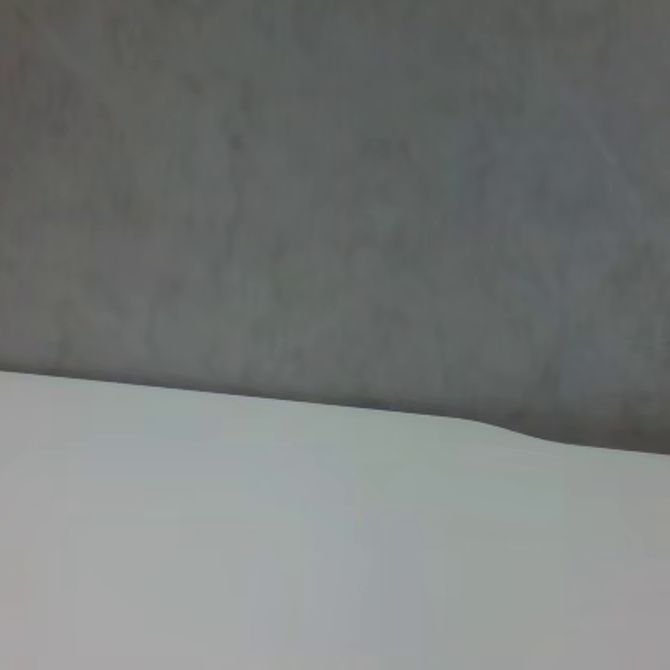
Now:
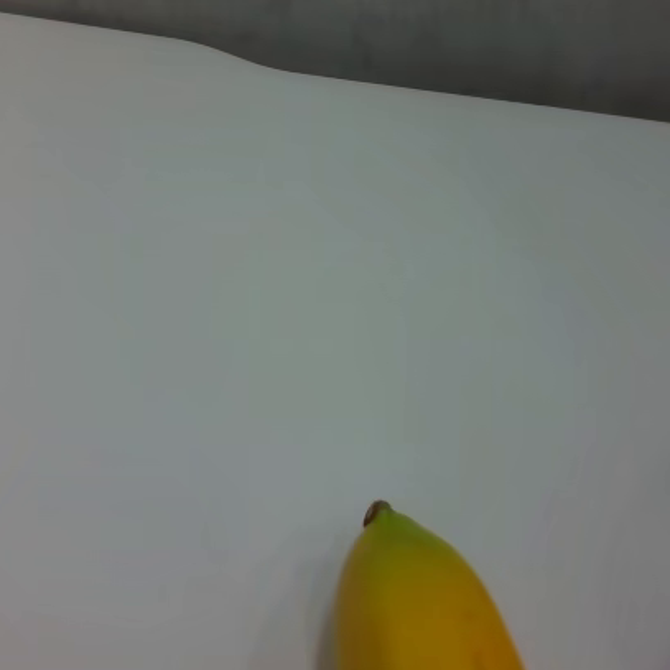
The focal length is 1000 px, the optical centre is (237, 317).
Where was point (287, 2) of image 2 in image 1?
[557, 381]
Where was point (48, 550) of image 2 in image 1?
out of view
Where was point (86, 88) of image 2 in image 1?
[396, 461]
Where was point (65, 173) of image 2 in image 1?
[402, 537]
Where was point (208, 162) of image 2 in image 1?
[525, 524]
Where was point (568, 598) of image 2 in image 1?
out of view
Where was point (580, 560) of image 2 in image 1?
out of view
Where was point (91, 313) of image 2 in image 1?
[467, 665]
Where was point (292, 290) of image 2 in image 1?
[648, 645]
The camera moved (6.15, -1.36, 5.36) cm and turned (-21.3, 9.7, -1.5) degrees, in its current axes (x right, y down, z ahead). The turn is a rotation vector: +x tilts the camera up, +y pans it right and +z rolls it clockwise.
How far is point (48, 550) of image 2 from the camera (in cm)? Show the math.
In image 1: out of view, so can't triangulate
Depth ≈ 23.9 cm
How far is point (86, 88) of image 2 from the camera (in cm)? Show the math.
In image 1: (396, 461)
Lens distortion: small
Corrected for the turn = (396, 461) rotated by (21.3, -9.7, 1.5) degrees = (226, 86)
Shift in x = 226 − 86 = 140 px
Pixels from centre = 226 − 237 = -11 px
Depth = (focal length × move right − pixels from centre × move ahead) ÷ shift = (1000 × 6.15 − (-11) × 5.36) ÷ 140 = (6150 − (-58.96)) ÷ 140 = 6208.96 ÷ 140 = 44.3 cm
